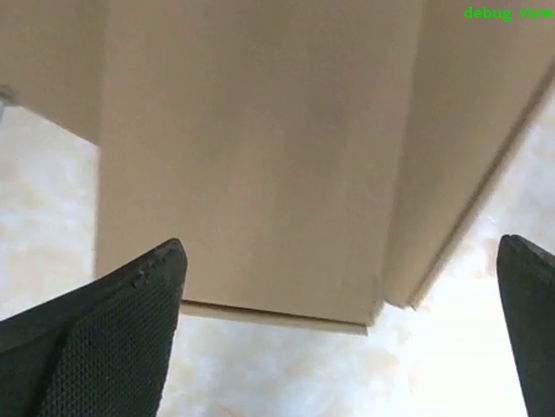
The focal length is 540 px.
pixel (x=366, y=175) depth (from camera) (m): 0.237
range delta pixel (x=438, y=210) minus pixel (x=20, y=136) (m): -0.082
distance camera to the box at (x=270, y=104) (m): 0.237
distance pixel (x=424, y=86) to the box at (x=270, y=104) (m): 0.077
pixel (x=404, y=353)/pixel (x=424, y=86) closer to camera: pixel (x=424, y=86)
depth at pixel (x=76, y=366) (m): 0.091
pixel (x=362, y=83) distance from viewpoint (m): 0.229
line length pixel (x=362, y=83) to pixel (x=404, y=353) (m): 0.202
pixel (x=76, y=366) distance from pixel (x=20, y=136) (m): 0.295
